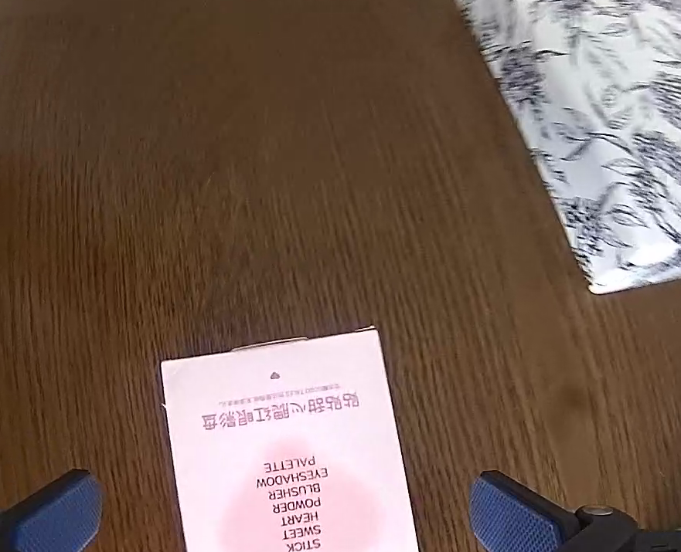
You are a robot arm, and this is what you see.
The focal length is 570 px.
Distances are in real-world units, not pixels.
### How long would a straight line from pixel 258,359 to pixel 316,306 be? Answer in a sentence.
The actual distance between pixel 258,359 and pixel 316,306 is close to 2.8 centimeters.

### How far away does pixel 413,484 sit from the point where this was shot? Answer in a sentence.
From the viewpoint of this photo, pixel 413,484 is 18.3 centimeters away.

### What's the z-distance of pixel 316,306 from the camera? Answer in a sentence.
Pixel 316,306 sits 20.3 centimeters from the camera.

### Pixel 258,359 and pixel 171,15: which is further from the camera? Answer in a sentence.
Of pixel 258,359 and pixel 171,15, the one with the larger depth is pixel 171,15.

